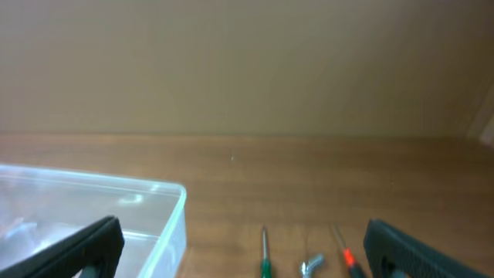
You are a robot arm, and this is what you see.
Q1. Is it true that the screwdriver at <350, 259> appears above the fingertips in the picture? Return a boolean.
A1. false

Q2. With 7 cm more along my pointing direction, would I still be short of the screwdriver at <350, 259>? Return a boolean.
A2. true

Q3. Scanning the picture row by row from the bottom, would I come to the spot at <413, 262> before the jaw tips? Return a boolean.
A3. true

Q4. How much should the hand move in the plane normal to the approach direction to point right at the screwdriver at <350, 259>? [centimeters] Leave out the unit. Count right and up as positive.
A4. +13.5, -20.3

